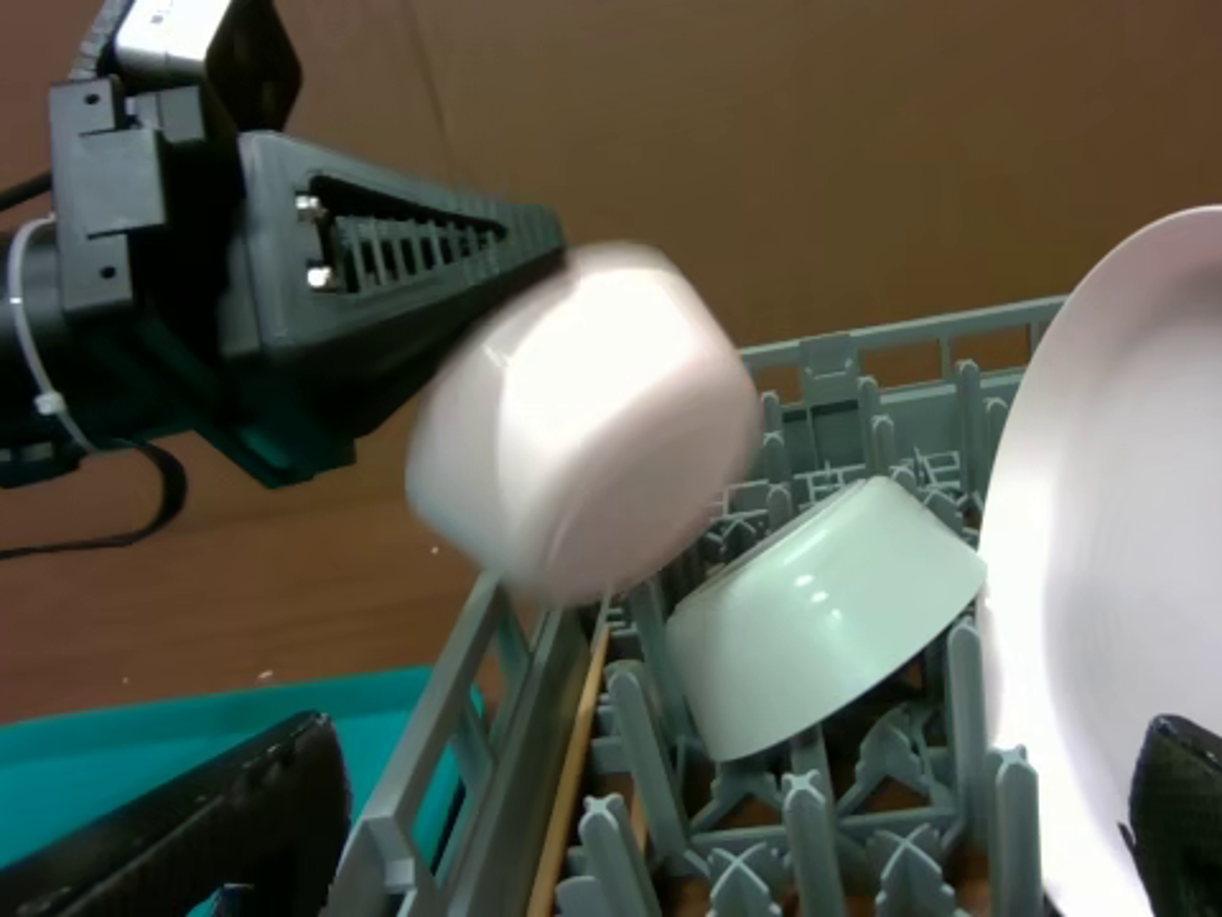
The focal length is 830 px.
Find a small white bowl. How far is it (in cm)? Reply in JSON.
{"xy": [831, 602], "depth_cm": 23.9}
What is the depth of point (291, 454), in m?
0.219
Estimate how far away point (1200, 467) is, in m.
0.224
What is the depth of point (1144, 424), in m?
0.247
